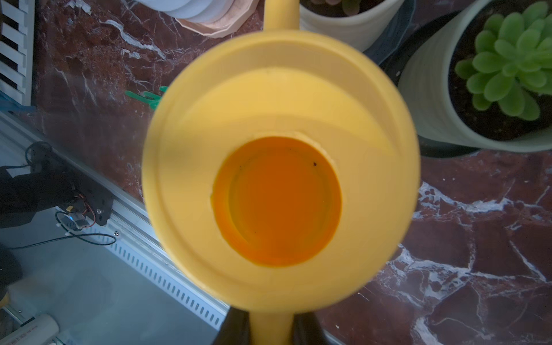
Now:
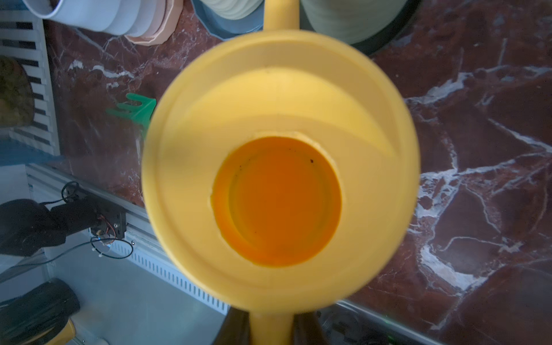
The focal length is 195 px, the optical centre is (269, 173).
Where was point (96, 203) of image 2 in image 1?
[74, 178]
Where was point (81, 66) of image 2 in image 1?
[88, 11]
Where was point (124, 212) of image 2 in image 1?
[112, 199]
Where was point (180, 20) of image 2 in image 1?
[246, 23]
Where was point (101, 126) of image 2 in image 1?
[102, 95]
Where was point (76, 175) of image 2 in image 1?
[49, 136]
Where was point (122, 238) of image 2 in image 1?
[103, 225]
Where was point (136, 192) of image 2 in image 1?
[134, 182]
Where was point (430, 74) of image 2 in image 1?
[481, 189]
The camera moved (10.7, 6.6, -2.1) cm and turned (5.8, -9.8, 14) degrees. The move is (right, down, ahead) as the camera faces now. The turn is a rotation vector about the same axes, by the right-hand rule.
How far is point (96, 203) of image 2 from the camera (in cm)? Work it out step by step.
Match in image 1: (74, 178)
Lens distortion: small
With the camera's turn undone = (74, 178) rotated by (-5.8, 9.8, -14) degrees = (137, 234)
Disparity in x = 137 - 96 = 41 px
Pixels from centre = 137 - 269 = -132 px
Depth = (focal length * move right - pixels from centre * move ahead) / disparity = (195 * 10.7 - (-132) * (-2.1)) / 41 = (2086.5 - 277.2) / 41 = 1809.3 / 41 = 44.1 cm
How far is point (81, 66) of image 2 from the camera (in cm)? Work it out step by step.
Match in image 1: (88, 11)
Lens distortion: small, but non-square pixels can throw off triangulation
Depth ≈ 38.5 cm
